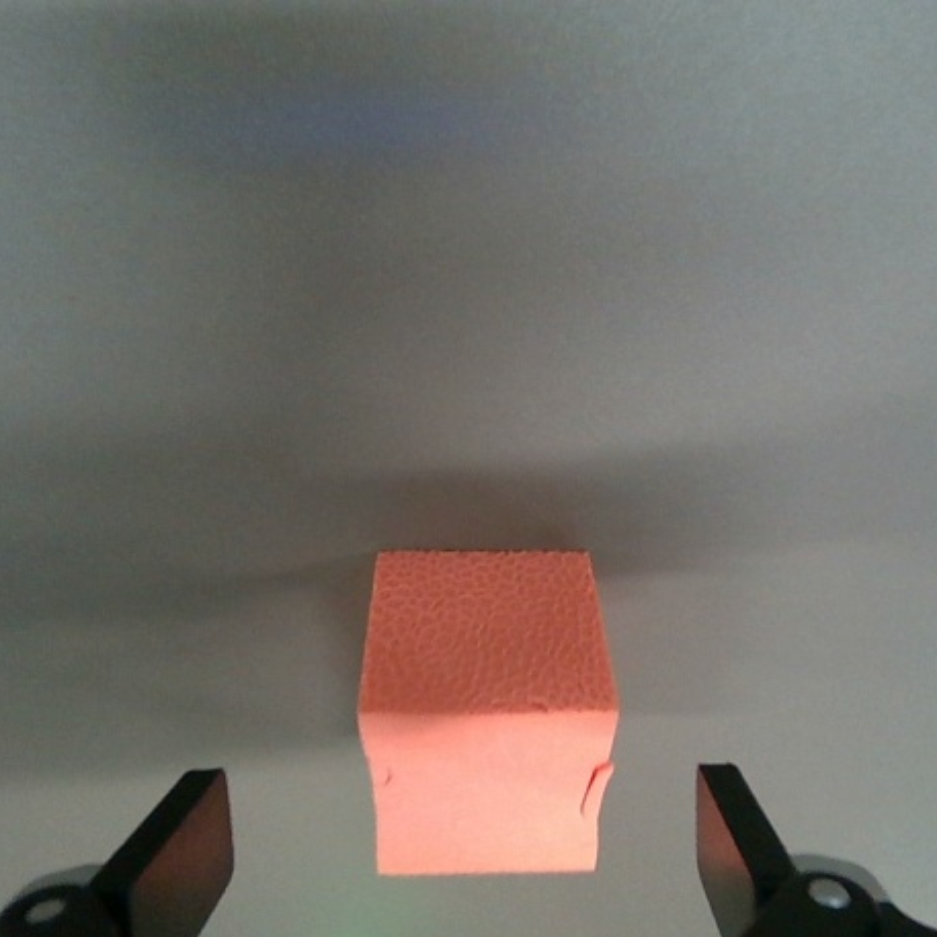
the orange block length (centimetres) = 8
required jaw opening for the orange block (centimetres) = 6
range to the orange block (centimetres) = 18
